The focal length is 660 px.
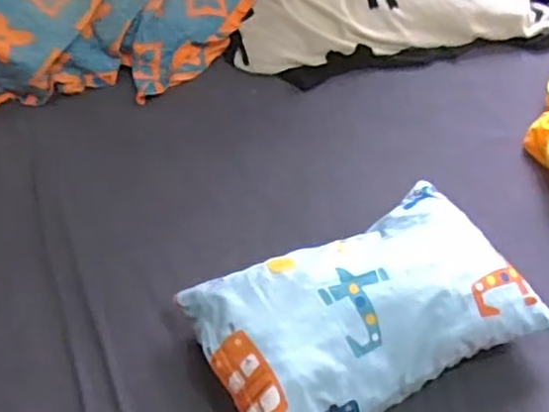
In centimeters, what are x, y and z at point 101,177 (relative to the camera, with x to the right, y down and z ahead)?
(-29.0, -4.7, 109.0)

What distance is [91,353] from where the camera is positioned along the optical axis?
0.88 metres

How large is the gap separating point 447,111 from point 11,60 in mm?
801

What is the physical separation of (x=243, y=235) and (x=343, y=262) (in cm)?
22.1

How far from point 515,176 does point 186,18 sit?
67.0cm

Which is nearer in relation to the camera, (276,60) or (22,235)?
(22,235)

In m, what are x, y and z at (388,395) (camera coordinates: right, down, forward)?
(0.137, 0.230, 0.810)

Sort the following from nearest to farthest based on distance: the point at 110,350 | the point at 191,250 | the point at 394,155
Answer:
1. the point at 110,350
2. the point at 191,250
3. the point at 394,155

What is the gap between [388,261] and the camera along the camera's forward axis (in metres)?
0.85

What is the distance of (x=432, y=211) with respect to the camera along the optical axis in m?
0.94

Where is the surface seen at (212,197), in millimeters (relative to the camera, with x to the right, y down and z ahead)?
(-102, -14, 1073)

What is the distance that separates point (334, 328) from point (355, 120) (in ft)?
1.62

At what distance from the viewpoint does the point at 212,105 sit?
1.23 metres

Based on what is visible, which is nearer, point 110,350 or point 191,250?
point 110,350

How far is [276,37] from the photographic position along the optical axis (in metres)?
1.30

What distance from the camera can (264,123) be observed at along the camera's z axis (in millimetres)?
1185

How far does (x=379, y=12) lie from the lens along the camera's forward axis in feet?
4.29

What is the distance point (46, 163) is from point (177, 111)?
25.9 centimetres

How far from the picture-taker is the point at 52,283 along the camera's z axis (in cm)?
94.9

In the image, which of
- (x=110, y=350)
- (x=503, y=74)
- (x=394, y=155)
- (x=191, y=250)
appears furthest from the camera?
(x=503, y=74)

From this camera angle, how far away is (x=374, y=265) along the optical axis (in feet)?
2.78

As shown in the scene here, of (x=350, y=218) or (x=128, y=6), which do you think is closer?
(x=350, y=218)

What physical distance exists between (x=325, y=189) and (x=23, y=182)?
0.51 metres
